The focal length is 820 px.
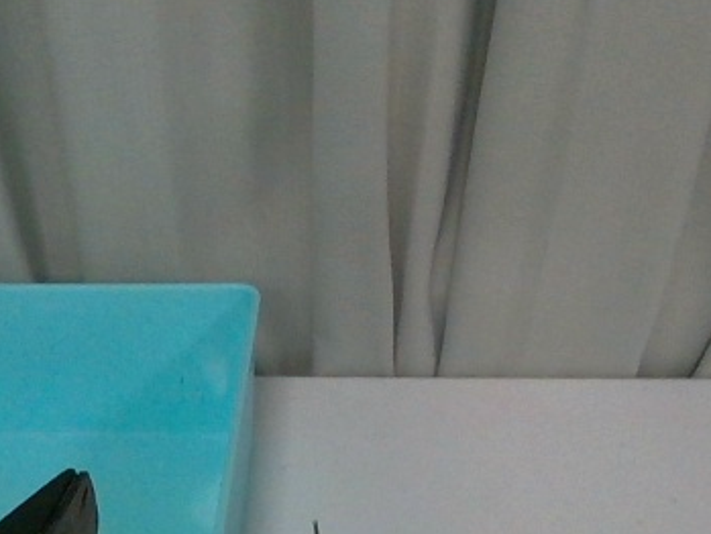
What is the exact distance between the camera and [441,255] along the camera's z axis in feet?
1.631

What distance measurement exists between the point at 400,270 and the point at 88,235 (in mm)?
189

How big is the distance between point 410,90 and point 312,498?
0.747 ft

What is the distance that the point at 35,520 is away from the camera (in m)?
0.084

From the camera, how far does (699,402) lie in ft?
1.736

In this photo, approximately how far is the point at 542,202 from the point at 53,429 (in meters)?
0.321

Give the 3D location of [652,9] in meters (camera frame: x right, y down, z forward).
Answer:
(0.148, -0.128, 0.412)

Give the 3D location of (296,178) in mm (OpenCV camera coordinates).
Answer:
(-35, -51, 477)

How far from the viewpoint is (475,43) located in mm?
431

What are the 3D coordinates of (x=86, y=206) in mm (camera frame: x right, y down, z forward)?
(-157, -35, 474)

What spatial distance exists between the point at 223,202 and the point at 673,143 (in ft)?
0.837

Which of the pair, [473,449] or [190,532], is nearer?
[190,532]

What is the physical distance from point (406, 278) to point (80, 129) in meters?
0.205

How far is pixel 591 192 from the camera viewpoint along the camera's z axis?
466 millimetres

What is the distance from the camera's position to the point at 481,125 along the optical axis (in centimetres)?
44.0

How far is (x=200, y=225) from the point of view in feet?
1.596

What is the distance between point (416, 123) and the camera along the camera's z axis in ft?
1.455

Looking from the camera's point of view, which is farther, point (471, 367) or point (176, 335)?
point (471, 367)

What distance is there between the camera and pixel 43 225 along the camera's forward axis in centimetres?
48.8

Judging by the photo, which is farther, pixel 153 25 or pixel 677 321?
pixel 677 321

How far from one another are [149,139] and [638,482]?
13.34 inches
